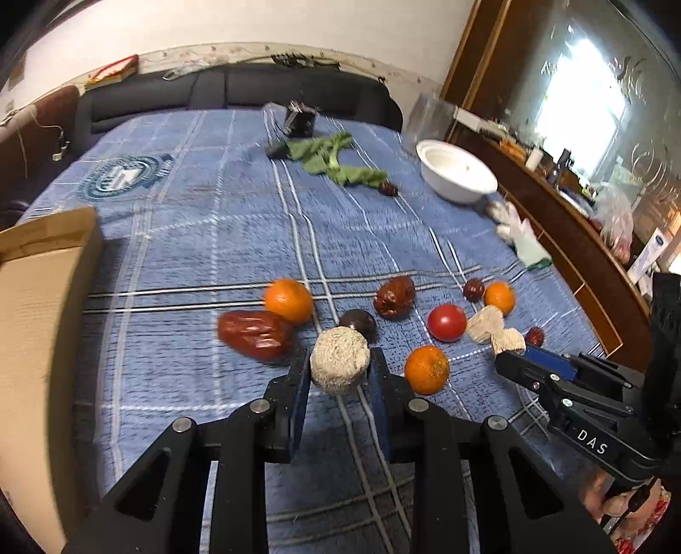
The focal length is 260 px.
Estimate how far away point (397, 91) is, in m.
1.186
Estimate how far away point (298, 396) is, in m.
0.087
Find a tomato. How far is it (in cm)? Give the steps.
Pixel: (446, 322)
Opposite edges: (440, 342), (453, 303)
Apparent span = √((453 - 440)² + (342 - 303)²) = 41 px
Physical span ≈ 3.1 cm
Depth = focal length · physical span / apparent span = 260 · 3.1 / 41 = 19.7 cm
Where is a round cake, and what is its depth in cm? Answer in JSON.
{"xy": [339, 365], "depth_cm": 10.6}
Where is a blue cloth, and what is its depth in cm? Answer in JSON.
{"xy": [192, 256], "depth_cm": 18.9}
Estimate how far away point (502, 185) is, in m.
0.723
